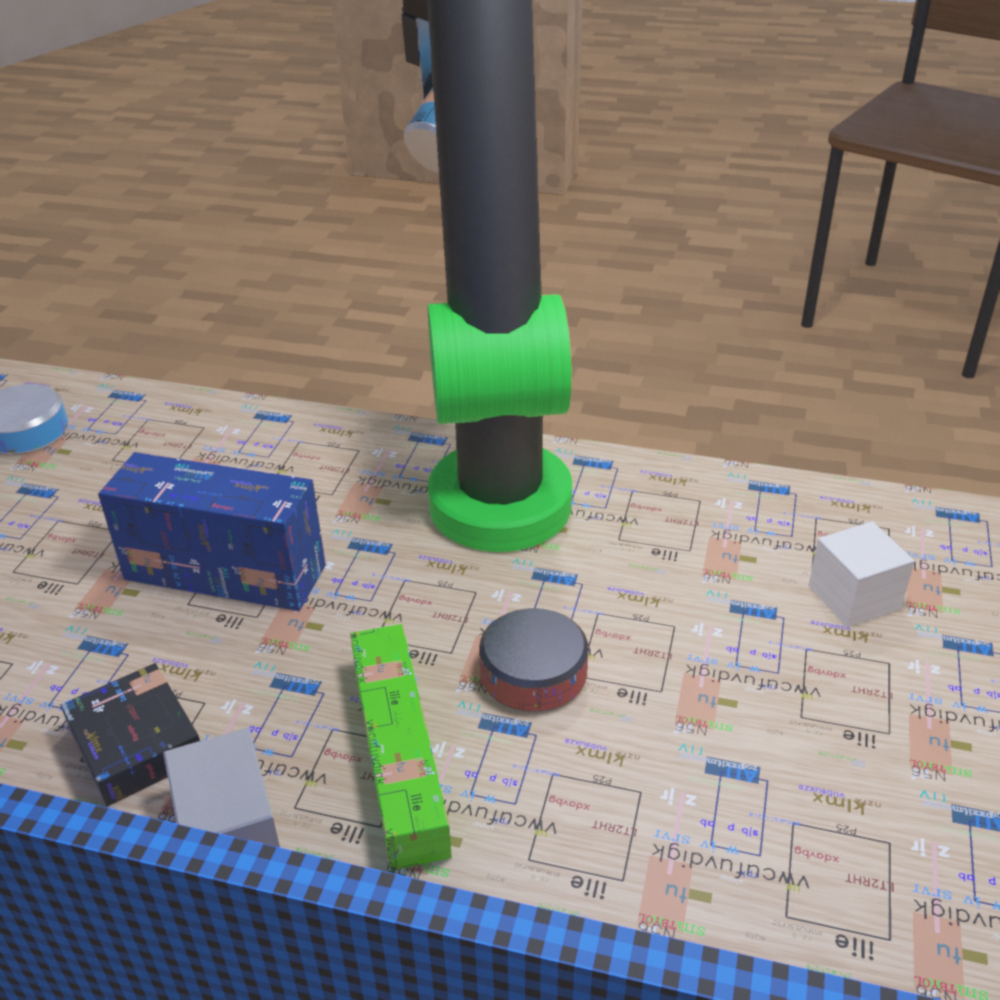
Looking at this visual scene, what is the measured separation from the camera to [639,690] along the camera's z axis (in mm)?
879

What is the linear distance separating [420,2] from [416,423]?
0.399 metres

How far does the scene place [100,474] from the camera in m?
1.109

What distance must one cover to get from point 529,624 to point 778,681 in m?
0.200

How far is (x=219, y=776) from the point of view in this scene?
0.767 meters

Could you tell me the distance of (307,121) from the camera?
3.751 metres

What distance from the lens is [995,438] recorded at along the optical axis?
2291mm

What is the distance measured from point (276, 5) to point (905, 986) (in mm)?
4945

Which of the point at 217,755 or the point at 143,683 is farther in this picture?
the point at 143,683

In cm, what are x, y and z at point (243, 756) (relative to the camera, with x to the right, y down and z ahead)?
(-17.7, 17.7, 78.0)

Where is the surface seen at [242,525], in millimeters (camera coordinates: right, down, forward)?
(-207, 20, 906)

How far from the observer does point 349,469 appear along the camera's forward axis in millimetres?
1108

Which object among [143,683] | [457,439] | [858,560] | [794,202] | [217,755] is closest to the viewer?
[217,755]

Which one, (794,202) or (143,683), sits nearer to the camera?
(143,683)

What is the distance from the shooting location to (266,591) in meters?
0.948

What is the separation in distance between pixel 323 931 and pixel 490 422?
1.835ft

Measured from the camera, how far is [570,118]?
3.176 m

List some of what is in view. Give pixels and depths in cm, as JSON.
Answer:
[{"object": "block", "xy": [221, 788], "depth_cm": 75.9}]
